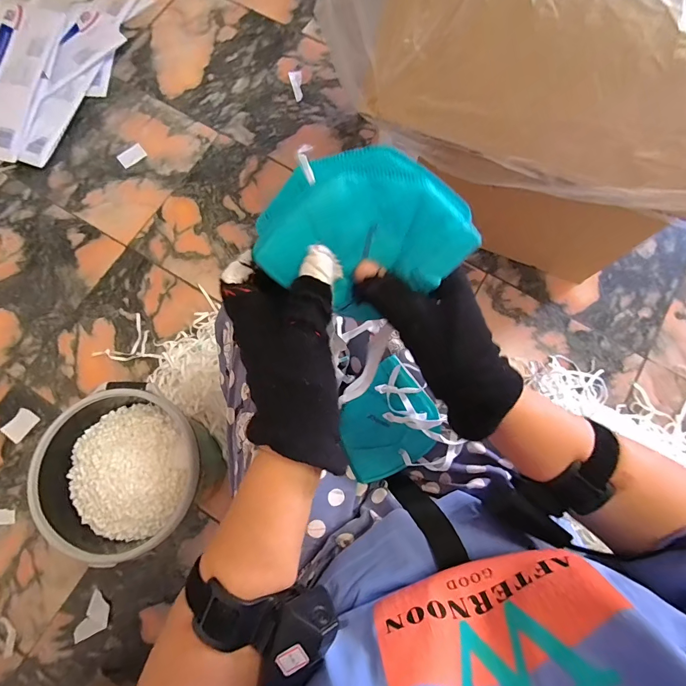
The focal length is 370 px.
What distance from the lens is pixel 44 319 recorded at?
88.1cm

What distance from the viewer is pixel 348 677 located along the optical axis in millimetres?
215

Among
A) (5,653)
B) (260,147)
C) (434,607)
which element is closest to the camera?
(434,607)

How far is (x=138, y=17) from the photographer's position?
3.640 ft

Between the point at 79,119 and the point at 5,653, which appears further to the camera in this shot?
the point at 79,119

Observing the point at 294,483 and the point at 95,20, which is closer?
the point at 294,483

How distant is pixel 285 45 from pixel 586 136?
100.0cm

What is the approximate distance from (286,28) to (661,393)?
138.3cm

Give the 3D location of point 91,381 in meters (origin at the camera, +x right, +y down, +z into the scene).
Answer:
(-0.575, 0.092, 0.830)

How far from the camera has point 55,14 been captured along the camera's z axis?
3.376 ft

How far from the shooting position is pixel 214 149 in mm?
1014

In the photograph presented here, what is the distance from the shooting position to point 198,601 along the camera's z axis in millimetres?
234

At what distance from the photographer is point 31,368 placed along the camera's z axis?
839 millimetres

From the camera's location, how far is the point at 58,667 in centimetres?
67.8

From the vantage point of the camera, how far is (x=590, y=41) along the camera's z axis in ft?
1.325

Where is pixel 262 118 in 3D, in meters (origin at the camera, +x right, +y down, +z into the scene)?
(-0.221, -0.613, 1.044)

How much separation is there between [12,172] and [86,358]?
563mm

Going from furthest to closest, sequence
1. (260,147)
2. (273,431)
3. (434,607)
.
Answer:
(260,147) → (434,607) → (273,431)

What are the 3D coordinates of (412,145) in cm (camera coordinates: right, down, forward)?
(9.6, -27.5, 53.7)

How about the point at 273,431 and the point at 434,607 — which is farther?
the point at 434,607

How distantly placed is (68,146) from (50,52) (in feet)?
0.831

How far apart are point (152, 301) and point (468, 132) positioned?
75.7 centimetres

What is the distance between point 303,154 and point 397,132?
0.377 metres
